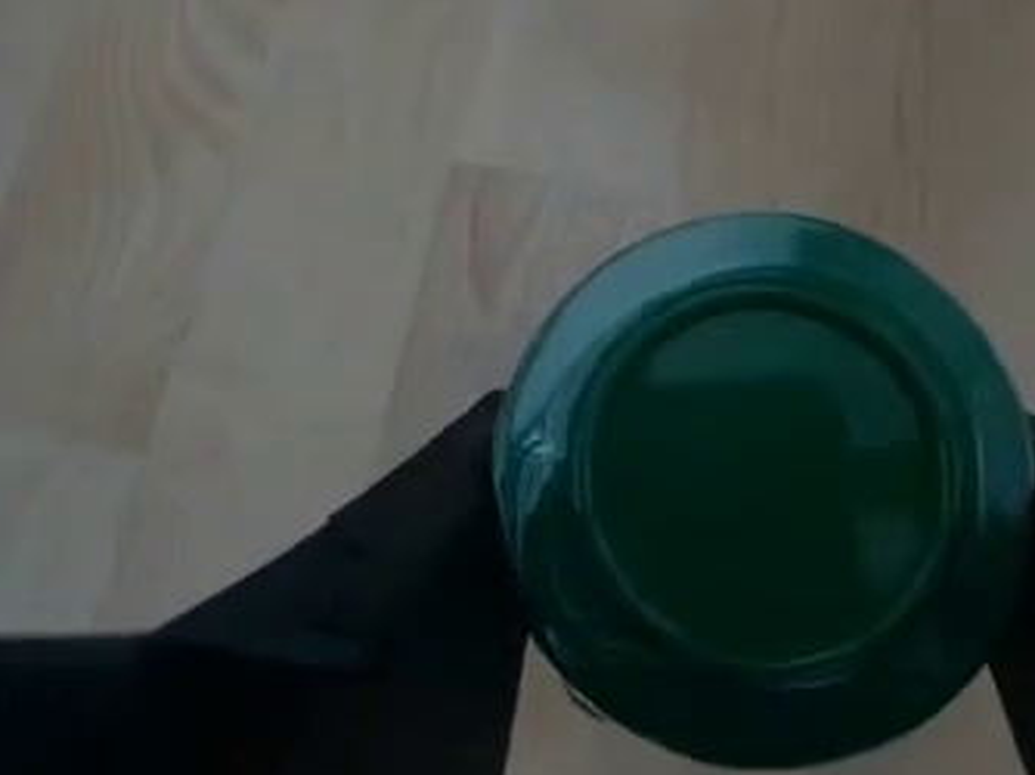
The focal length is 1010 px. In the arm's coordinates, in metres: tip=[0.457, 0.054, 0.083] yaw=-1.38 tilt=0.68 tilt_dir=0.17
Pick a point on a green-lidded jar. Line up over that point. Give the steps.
Green-lidded jar: pixel (770, 441)
Spot straight below the gripper: (749, 427)
Gap right in the picture ≈ -0.002 m
Gap up in the picture ≈ -0.006 m
Picture right, in the arm's axes = (cos(yaw), sin(yaw)) = (cos(-1.38), sin(-1.38)) = (0.190, -0.982)
Picture up, in the arm's axes = (-sin(yaw), cos(yaw)) = (0.982, 0.190)
Move = gap right * picture right + gap up * picture up = -0.002 * (0.190, -0.982) + (-0.006) * (0.982, 0.190) = (-0.006, 0.001) m
Goal = tip + move = (0.457, 0.054) + (-0.006, 0.001) = (0.451, 0.055) m
Distance to move = sqrt((-0.006)^2 + 0.001^2) = 0.006 m
Lined up before moving (within 0.02 m)? 0.006 < 0.02, so yes
